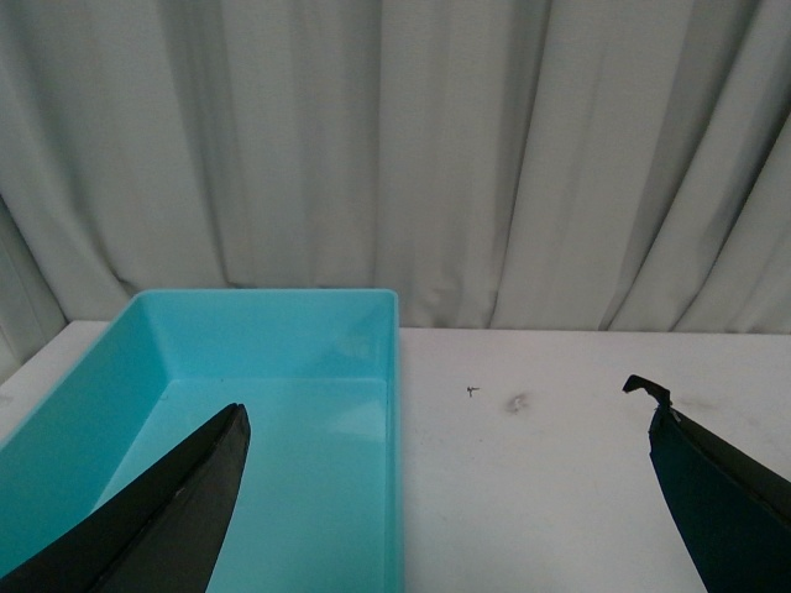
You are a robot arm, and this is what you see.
How far sideways must you move the gripper to be aligned with the teal bin located at (394,370)? I need it in cm.

left 0.9

